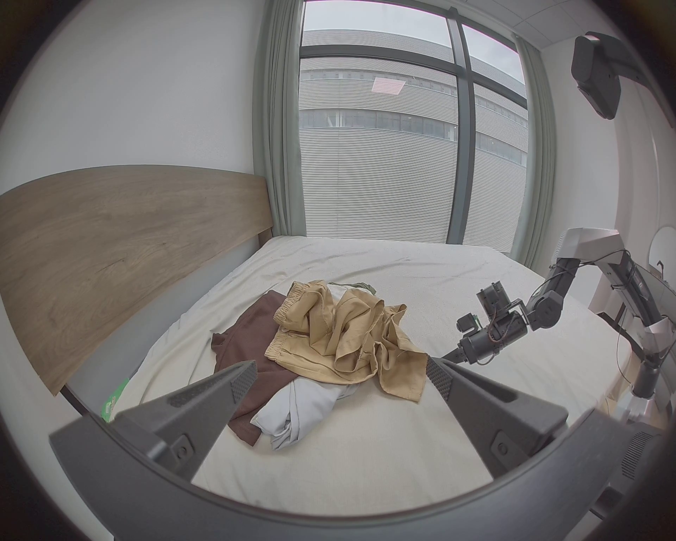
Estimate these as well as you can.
**Question:** What's the distance to pixel x=256, y=272 from the camera position? In cm, please.
**Answer:** 78.4 cm, roughly.

**Question:** Who's farther from the camera here, pixel x=216, y=209 or pixel x=269, y=201?
**Answer:** Looks like pixel x=269, y=201.

**Question:** Quick one: pixel x=336, y=431 nearer the lens than pixel x=174, y=208? Reply YES or NO.
**Answer:** YES

**Question:** Find out if pixel x=476, y=205 is farther than 300 cm from the camera
Reply YES or NO.
**Answer:** NO

**Question:** Estimate depth: pixel x=268, y=412. In cm, please.
**Answer:** About 22.7 cm.

